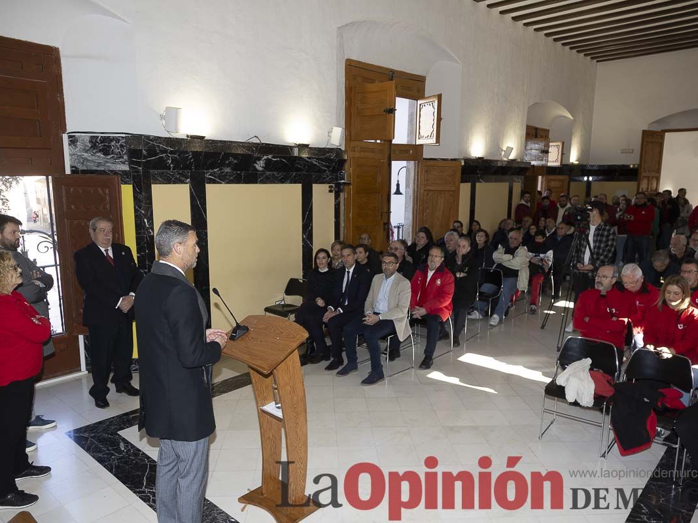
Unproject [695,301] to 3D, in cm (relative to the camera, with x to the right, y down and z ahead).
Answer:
(294, 34, 424)

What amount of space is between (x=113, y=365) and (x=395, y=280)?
291cm

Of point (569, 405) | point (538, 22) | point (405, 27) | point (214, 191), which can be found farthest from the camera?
point (538, 22)

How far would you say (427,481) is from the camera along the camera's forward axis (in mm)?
3274

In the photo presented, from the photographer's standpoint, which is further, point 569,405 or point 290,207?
point 290,207

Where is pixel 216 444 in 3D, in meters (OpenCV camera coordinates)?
(-0.99, 1.37, 3.69)

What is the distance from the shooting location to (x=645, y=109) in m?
11.8

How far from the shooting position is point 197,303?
224 centimetres

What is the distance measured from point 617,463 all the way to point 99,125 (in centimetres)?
535

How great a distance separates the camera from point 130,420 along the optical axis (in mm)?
4051

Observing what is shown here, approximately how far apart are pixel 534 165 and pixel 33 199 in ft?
33.8

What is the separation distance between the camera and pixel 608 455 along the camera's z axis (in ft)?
11.8

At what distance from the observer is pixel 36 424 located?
389 centimetres

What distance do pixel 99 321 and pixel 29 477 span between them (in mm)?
1308

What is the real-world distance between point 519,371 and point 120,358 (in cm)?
390

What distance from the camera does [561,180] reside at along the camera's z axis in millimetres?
12170

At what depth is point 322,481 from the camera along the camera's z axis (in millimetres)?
3255

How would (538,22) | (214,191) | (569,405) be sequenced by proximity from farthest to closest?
1. (538,22)
2. (214,191)
3. (569,405)

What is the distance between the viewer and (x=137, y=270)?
447cm

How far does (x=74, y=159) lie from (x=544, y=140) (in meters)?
11.2

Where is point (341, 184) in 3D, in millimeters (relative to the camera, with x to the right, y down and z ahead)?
(-99, -1054, 6800)

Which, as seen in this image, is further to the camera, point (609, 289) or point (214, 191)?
point (214, 191)

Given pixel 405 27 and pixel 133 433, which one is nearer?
pixel 133 433
